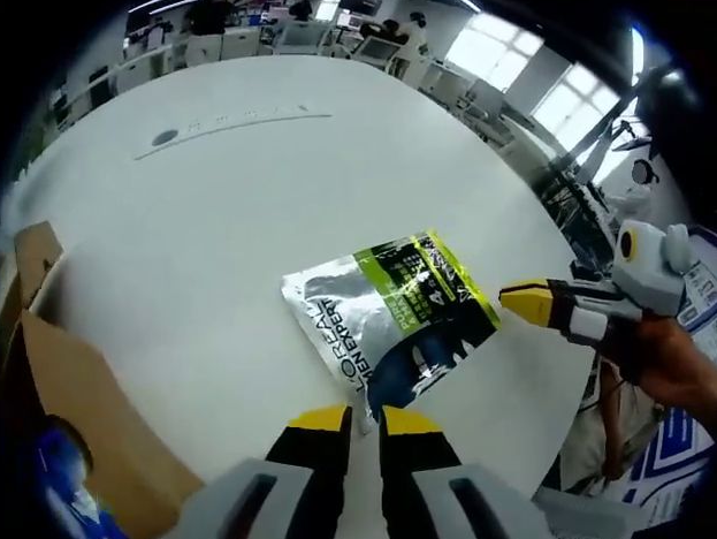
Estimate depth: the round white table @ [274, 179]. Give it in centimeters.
That's 21.8 cm.
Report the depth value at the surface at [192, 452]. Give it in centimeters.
I'd estimate 9.0 cm.
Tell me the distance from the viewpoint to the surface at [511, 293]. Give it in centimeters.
Somewhere near 17.0 cm.
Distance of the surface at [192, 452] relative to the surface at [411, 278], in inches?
Roughly 8.3 in in a straight line.
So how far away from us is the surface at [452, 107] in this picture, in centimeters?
The depth is 297.6 cm.
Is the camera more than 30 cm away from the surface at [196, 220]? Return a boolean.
false
